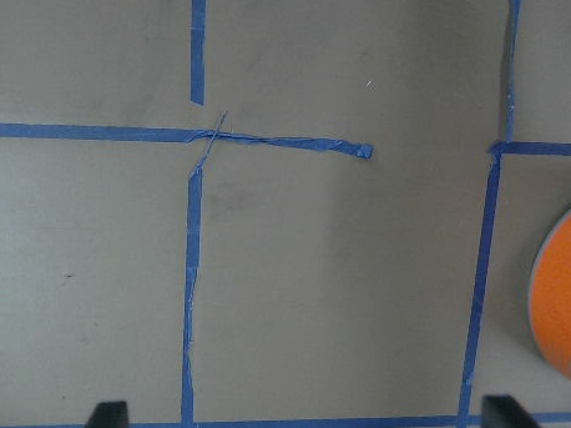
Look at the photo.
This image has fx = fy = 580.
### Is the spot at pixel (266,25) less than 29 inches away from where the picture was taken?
yep

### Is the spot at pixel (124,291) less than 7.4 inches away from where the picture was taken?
nope

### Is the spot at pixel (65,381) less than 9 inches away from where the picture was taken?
nope

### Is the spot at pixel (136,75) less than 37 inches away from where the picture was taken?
yep

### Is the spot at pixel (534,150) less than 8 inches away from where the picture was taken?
nope

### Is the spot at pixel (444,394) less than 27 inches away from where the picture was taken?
yep

